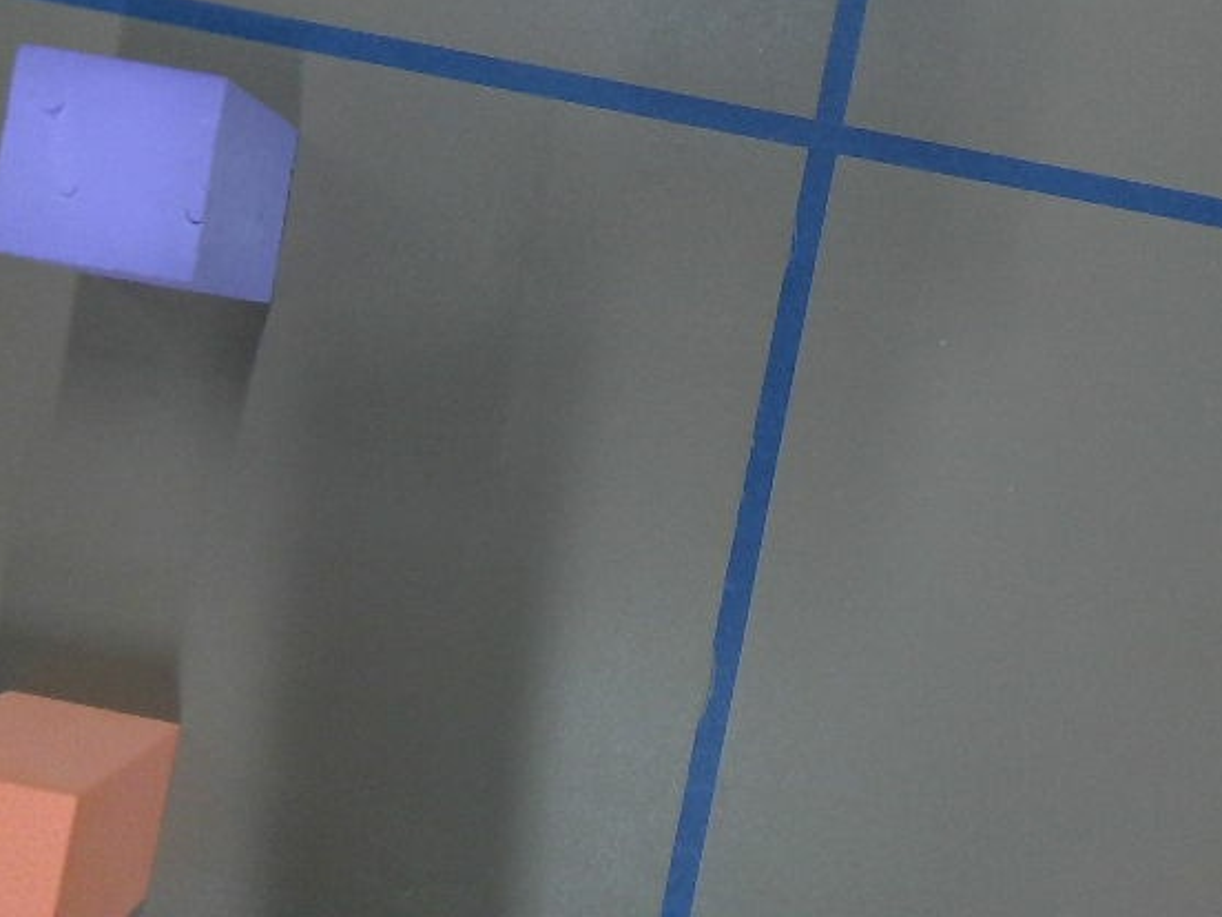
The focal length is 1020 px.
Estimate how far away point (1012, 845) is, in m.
0.359
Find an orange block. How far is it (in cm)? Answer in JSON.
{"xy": [63, 778], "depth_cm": 29.8}
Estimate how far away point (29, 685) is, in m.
0.351
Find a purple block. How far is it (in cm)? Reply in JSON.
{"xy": [147, 173], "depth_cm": 29.2}
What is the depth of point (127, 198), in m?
0.292
